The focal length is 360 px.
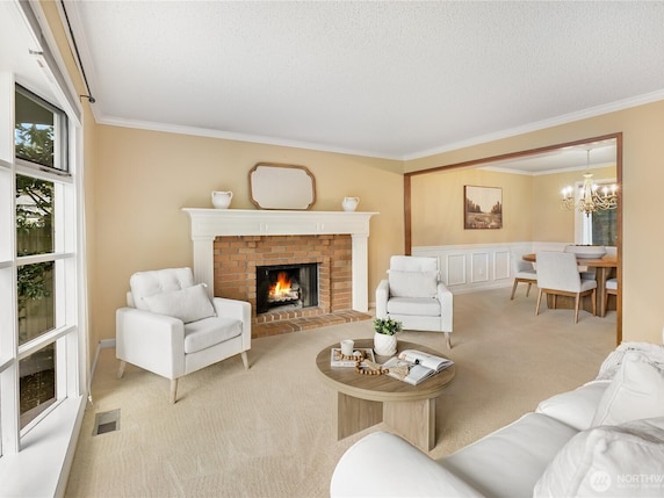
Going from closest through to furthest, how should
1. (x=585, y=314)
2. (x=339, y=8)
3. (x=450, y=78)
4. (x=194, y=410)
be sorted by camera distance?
(x=339, y=8) < (x=194, y=410) < (x=450, y=78) < (x=585, y=314)

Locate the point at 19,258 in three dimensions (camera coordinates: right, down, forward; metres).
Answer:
(-1.50, 0.04, 1.68)

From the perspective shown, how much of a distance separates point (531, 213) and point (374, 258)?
165 inches

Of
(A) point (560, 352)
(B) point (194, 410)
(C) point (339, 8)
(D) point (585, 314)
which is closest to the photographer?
(C) point (339, 8)

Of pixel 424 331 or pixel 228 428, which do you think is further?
pixel 424 331

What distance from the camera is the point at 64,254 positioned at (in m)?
2.16

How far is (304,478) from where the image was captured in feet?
5.46

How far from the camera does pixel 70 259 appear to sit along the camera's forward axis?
2241 mm

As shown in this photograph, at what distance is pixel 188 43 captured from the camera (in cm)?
216

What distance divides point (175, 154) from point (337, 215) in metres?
2.03

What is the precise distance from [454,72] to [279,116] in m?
1.69

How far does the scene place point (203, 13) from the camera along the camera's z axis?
187 cm

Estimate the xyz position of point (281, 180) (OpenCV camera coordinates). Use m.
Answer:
(-0.63, -0.85, 4.45)

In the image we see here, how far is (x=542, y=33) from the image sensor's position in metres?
2.12

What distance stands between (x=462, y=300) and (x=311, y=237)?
2771 millimetres

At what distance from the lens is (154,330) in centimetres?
247

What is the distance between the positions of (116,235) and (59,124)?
1.54m

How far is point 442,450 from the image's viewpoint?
188cm

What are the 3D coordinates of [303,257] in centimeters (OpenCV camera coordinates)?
(-37, 10, 466)

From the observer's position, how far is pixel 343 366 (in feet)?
6.91

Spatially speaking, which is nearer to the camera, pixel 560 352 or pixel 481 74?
pixel 481 74

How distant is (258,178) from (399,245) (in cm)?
245

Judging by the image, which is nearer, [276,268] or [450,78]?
[450,78]
